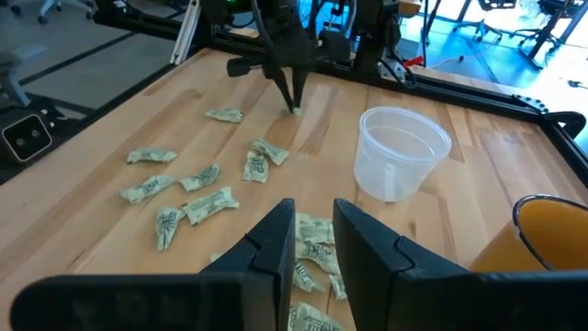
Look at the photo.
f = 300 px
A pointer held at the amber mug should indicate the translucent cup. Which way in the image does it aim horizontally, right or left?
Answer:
left
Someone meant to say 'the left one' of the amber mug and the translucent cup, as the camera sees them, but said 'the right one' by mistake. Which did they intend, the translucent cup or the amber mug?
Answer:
the translucent cup
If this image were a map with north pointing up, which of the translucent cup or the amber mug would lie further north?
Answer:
the translucent cup
